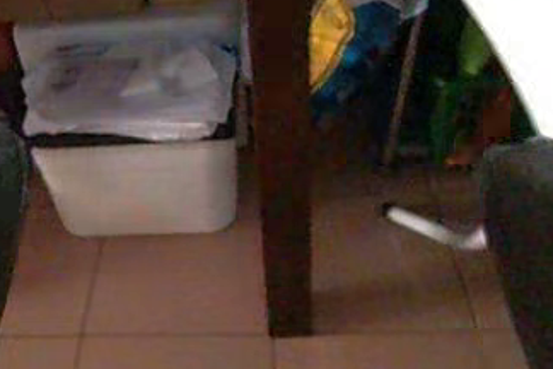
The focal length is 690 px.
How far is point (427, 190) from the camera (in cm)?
113.7
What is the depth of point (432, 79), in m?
1.002
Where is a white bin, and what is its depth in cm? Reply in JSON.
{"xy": [169, 187], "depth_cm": 104.7}
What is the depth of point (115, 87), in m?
1.027
